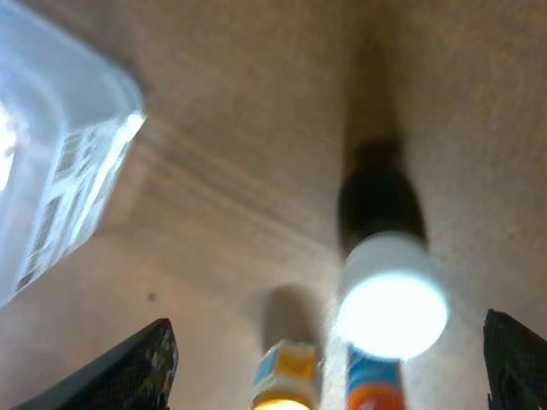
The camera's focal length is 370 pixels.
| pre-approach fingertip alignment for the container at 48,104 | Left 9 cm, up 5 cm |
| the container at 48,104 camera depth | 12 cm |
